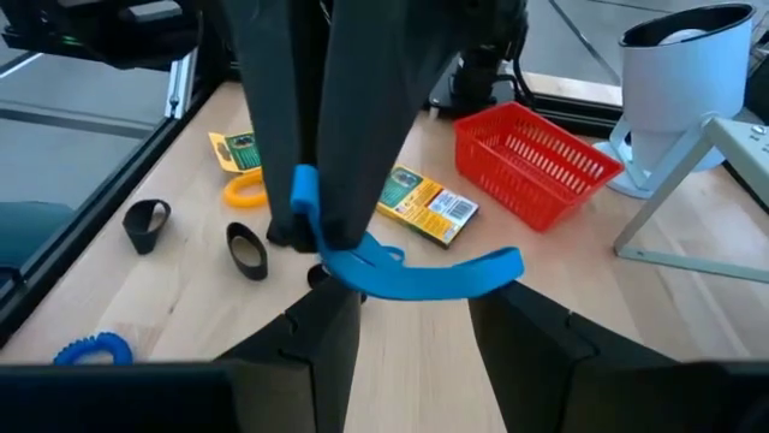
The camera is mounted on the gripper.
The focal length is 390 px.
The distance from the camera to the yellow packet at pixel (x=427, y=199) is 0.396 m.
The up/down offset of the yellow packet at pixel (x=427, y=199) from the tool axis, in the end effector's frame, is 0.068 m down.
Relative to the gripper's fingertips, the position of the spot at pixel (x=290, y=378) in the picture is lower.
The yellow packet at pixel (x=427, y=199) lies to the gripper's right.
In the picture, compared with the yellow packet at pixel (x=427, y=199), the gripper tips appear lower.
